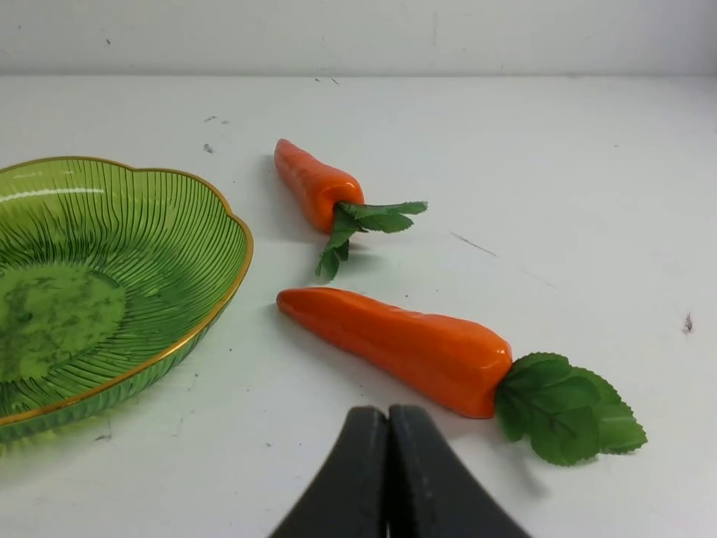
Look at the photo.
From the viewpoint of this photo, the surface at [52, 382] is 12.7in away.
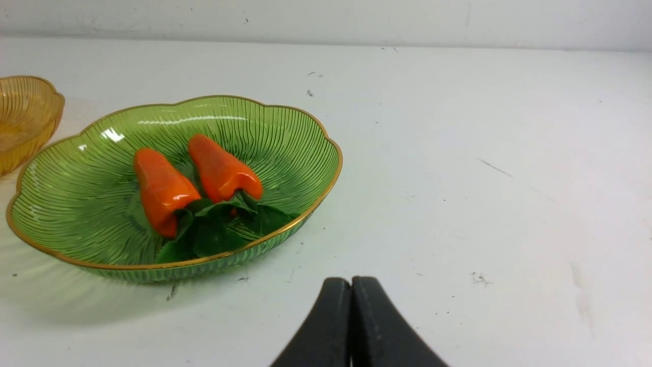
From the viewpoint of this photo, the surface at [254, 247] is 11.2in away.
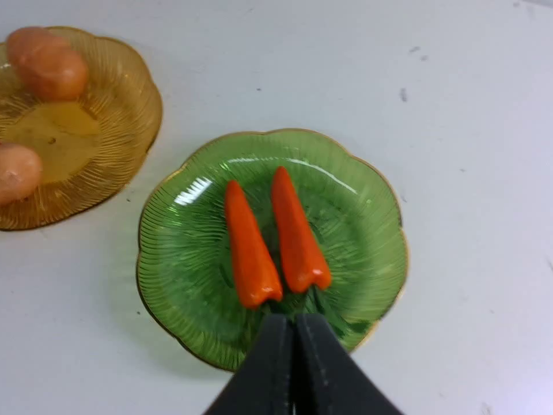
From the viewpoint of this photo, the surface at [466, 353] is 18.8in away.
